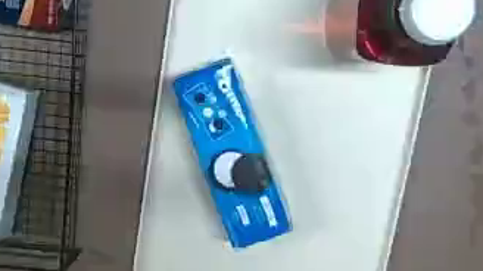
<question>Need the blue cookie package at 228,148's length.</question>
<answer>175 mm</answer>
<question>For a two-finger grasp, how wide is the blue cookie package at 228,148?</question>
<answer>63 mm</answer>
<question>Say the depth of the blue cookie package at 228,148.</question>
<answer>538 mm</answer>
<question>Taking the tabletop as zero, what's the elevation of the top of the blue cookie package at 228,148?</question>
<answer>61 mm</answer>
